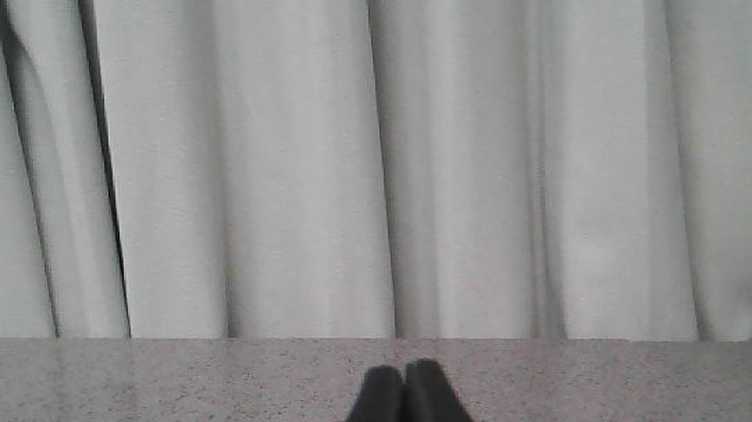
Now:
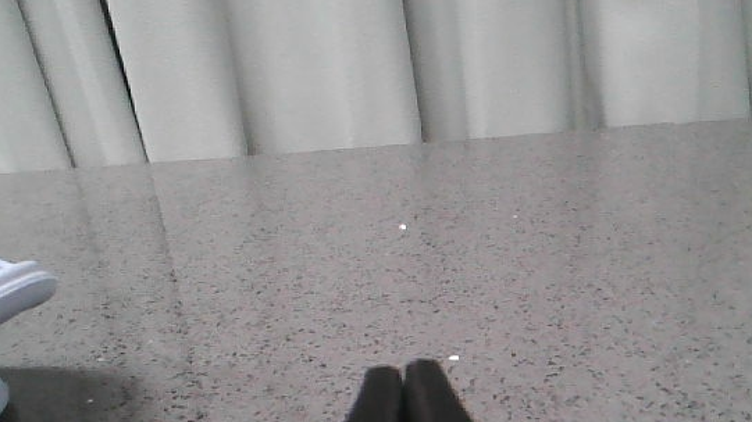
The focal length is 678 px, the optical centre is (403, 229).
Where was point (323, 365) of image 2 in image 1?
out of view
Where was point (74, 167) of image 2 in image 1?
[57, 336]
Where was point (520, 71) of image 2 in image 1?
[490, 280]
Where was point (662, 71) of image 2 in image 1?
[618, 292]
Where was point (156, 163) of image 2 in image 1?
[138, 338]
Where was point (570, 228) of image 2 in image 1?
out of view
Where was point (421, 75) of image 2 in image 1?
[399, 275]
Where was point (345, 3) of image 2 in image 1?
[335, 210]
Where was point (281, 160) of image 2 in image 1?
[260, 346]
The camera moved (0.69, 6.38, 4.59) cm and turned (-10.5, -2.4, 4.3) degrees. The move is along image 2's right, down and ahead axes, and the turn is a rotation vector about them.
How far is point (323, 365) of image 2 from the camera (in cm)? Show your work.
Match in image 1: out of view, so can't triangulate
Depth by eye ~ 30.1 cm
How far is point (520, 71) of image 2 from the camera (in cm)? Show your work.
Match in image 1: (490, 280)
Lens distortion: small
With the camera's turn undone = (490, 280) rotated by (10.5, 2.4, -4.3) degrees = (518, 148)
Shift in y = 148 - 71 = 77 px
Pixels from centre = 148 - 229 = -81 px
Depth = (focal length * move down - pixels from centre * move ahead) / shift = (678 * 6.38 - (-81) * 4.59) / 77 = (4325.64 - (-371.79)) / 77 = 4697.43 / 77 = 61.0 cm
